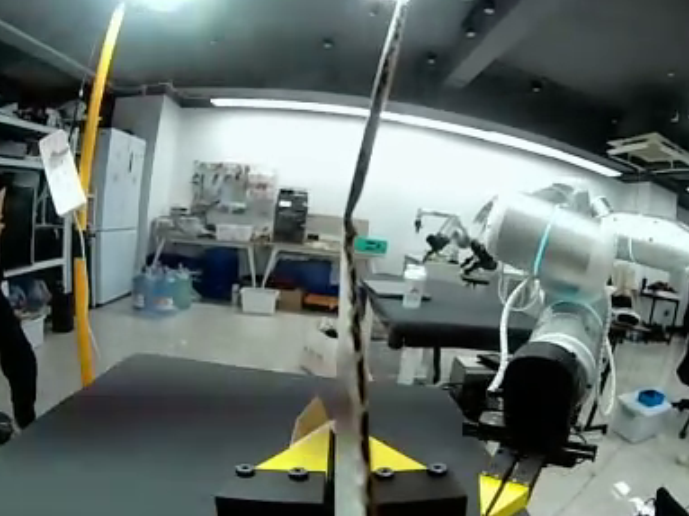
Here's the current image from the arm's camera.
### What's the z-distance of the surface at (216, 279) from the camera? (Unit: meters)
The surface at (216, 279) sits about 4.376m away.

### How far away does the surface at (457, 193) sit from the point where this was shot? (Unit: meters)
Depth: 4.939m.

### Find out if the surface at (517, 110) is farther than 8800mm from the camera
No

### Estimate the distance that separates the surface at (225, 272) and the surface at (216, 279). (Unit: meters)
Around 0.142m.

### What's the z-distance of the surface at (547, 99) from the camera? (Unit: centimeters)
It's 456.2cm away.

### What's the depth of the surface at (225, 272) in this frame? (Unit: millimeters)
The camera is 4390mm from the surface at (225, 272).

